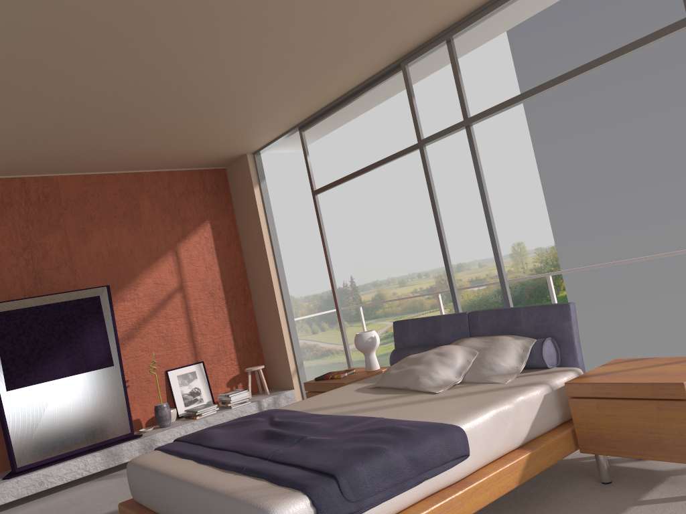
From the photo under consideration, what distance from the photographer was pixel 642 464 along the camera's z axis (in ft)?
11.0

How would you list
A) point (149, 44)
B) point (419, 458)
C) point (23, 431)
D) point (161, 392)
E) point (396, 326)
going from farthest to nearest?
point (161, 392), point (23, 431), point (396, 326), point (149, 44), point (419, 458)

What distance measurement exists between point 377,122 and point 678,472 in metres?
22.1

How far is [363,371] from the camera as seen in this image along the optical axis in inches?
206

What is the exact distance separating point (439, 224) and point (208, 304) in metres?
3.36

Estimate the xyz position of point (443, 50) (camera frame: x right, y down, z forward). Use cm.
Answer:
(87, -179, 515)

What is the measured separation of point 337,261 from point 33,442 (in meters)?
18.9

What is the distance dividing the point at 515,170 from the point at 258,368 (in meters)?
19.3

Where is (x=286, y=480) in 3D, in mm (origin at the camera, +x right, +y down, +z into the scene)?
(-234, 925, 2452)

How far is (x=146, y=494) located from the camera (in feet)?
10.8

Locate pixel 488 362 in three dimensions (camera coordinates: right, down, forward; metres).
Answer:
(0.92, 0.66, 3.74)

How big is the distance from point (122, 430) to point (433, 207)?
375cm

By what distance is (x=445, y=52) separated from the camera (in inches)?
205

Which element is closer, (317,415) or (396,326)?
(317,415)

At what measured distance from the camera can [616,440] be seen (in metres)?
3.05

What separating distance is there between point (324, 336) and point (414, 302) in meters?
3.86

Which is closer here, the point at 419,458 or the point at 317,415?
the point at 419,458

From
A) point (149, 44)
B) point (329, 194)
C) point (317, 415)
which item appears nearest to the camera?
point (317, 415)

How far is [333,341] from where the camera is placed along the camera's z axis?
78.4 feet

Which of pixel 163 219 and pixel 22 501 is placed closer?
pixel 22 501

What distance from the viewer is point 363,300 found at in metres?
23.9

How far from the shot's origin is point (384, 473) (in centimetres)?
250

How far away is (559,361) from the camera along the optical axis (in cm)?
373
